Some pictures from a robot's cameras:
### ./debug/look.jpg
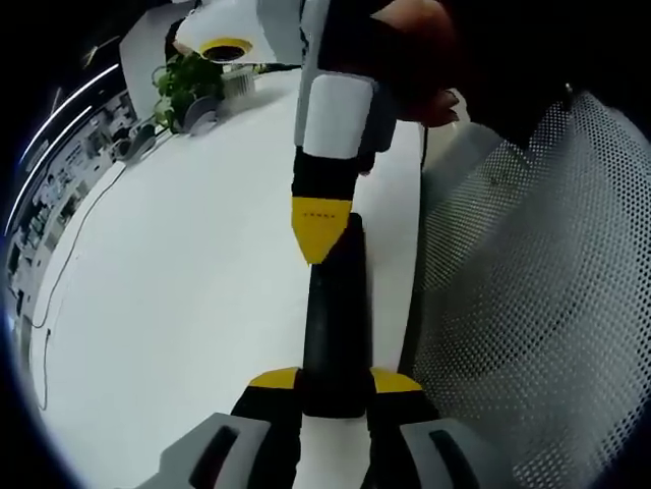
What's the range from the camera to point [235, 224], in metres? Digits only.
0.192
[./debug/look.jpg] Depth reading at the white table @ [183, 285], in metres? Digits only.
0.158
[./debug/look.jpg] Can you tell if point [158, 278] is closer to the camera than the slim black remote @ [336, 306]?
No
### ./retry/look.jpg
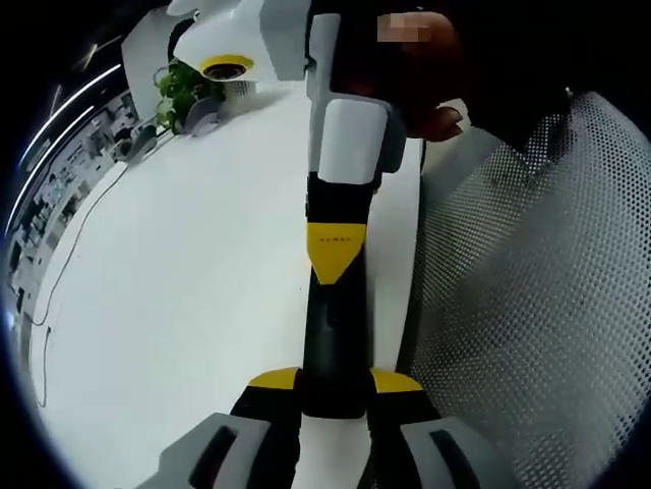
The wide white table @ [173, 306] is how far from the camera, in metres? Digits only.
0.147
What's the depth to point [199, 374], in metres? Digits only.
0.118
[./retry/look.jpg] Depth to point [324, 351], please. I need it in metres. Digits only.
0.118
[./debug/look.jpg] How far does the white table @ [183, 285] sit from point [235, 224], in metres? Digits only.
0.078
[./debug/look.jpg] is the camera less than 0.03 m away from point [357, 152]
No
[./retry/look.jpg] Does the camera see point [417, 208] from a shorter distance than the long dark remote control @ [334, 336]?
No
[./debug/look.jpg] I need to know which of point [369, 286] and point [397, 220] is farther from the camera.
point [397, 220]
